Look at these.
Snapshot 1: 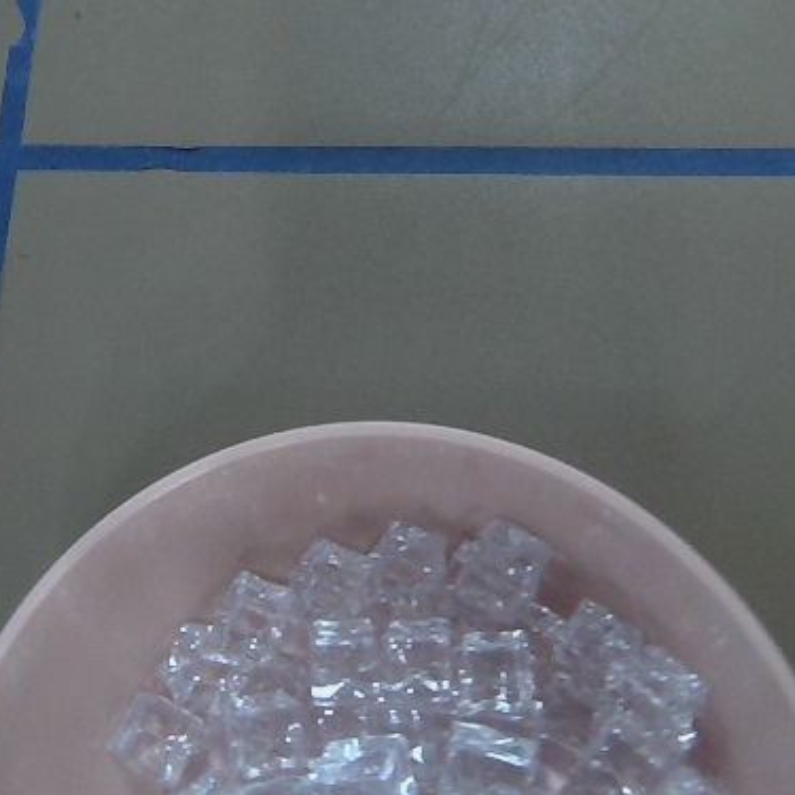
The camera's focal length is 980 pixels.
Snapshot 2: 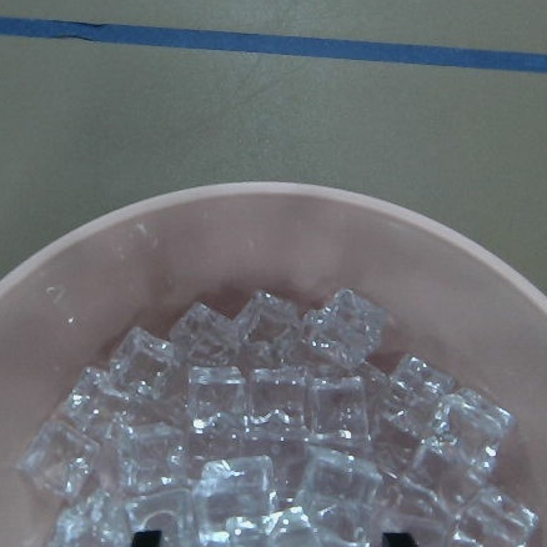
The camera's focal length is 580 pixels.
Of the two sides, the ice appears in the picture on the left.
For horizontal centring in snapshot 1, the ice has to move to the right.
